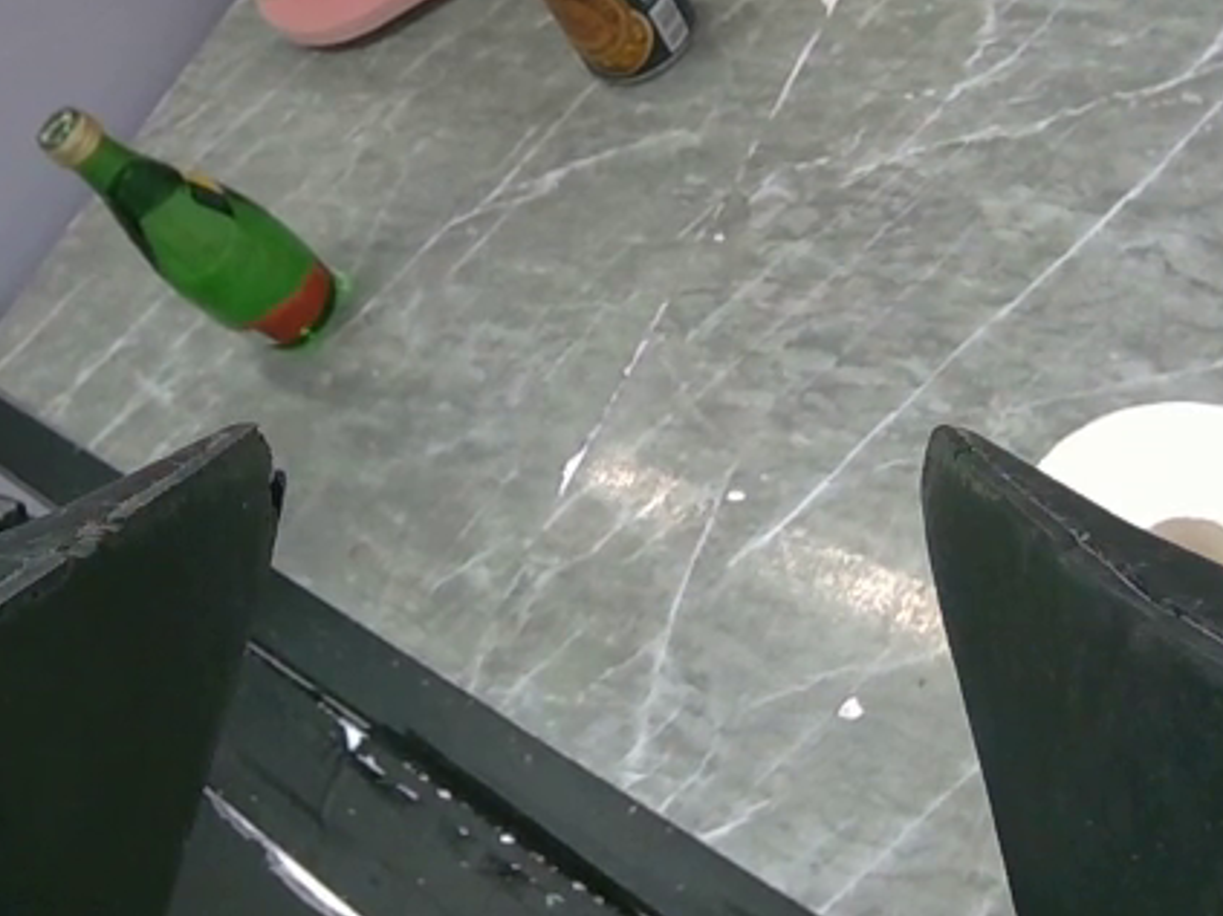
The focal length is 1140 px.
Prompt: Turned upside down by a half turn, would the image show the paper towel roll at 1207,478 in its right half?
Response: no

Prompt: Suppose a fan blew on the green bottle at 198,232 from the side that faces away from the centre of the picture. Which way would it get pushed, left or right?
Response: right

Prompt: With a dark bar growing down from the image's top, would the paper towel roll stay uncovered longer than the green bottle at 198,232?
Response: yes

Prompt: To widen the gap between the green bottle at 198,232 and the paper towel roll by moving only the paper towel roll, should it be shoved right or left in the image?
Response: right

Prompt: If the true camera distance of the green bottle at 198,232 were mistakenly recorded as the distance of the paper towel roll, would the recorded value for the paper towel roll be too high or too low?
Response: too high

